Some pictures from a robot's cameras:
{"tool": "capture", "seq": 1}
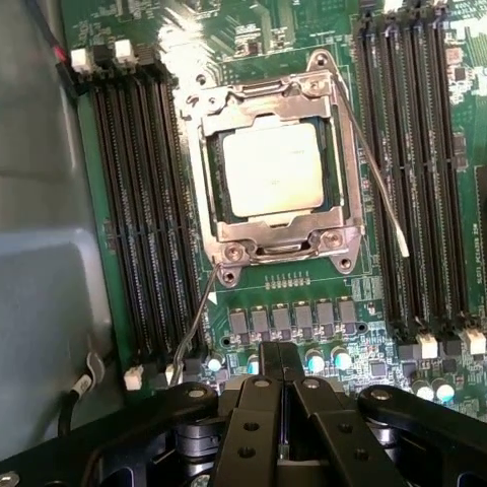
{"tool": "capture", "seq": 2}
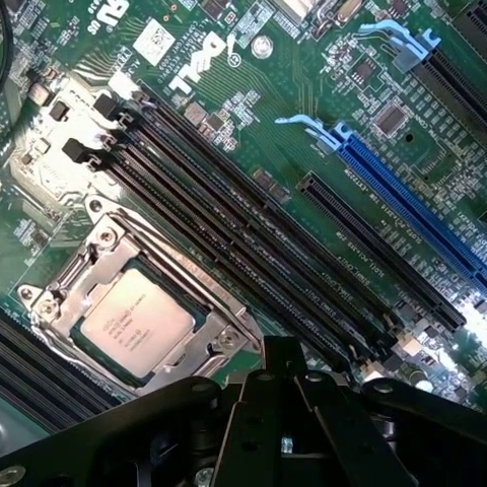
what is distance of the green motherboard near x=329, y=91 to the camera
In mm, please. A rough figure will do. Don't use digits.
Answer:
One hundred fifty-three millimetres
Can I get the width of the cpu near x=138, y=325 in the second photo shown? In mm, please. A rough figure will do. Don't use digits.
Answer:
Thirty-seven millimetres
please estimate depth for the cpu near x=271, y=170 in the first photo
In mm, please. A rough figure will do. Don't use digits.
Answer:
One hundred eighty-one millimetres
